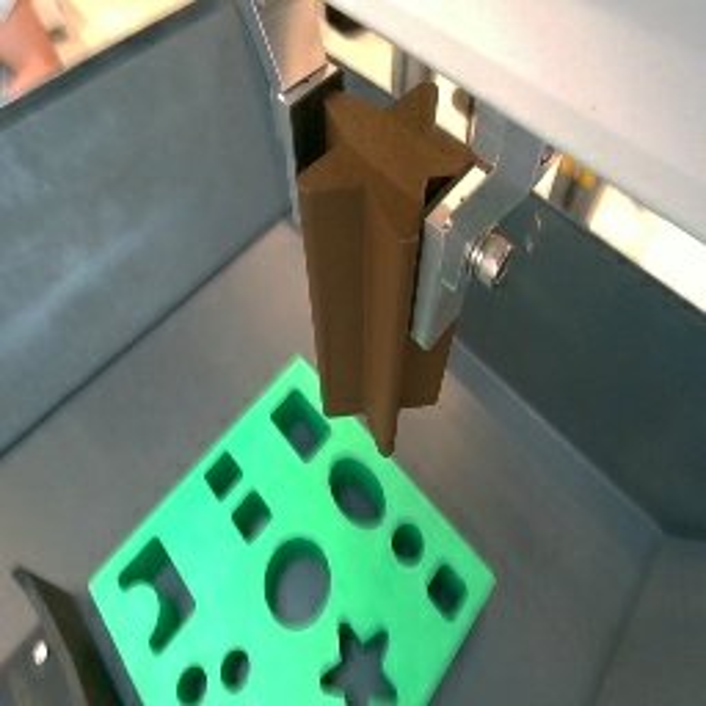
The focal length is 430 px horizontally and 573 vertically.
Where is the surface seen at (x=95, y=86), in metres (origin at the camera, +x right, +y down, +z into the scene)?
(-0.254, -0.203, 0.433)

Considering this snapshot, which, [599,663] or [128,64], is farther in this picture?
[128,64]

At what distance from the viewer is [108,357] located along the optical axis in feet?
1.593

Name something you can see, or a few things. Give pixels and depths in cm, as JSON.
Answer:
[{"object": "peg", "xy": [205, 552], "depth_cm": 34.8}]

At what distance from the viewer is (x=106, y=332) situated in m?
0.481

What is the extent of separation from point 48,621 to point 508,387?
44.3cm

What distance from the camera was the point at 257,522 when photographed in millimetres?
393

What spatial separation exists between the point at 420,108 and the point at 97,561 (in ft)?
1.352

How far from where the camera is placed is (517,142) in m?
0.095

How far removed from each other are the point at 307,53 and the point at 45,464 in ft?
1.475

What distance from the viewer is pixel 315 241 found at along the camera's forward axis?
0.425ft

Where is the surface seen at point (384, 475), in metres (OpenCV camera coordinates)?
(0.034, 0.080, 0.375)

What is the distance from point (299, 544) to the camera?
0.367 metres

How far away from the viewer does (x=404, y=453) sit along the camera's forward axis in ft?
1.430

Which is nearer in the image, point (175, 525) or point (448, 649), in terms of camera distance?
point (448, 649)

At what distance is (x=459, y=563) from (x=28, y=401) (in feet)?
1.457

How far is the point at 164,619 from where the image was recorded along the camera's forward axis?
0.338 meters

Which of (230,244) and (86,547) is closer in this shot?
(86,547)
